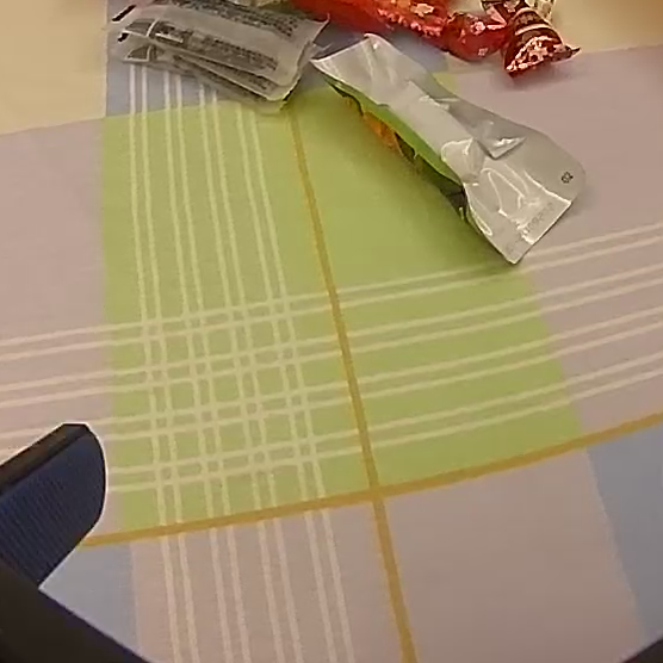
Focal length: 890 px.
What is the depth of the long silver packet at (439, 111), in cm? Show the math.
Real size ≈ 10.4 cm
Opposite edges: (362, 37), (554, 223)
Size in the image = sqrt((554 - 362)^2 + (223 - 37)^2) = 267 px
Depth = focal length * real size / size in the image = 890 * 10.4 / 267 = 34.7 cm
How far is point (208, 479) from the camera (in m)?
0.26
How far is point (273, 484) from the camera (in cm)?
26.5
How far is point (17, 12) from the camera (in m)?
0.39
